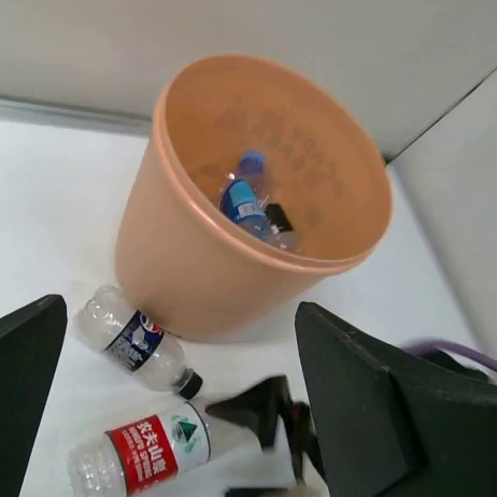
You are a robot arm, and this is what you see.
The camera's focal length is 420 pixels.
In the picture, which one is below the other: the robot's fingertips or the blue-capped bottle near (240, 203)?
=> the robot's fingertips
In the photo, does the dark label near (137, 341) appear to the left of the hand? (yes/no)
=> yes
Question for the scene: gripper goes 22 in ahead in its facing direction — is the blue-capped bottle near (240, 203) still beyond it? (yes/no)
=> no
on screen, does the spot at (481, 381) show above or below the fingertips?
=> below
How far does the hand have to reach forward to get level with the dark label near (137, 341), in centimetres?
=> ~13.1 cm
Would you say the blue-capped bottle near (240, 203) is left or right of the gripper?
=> right
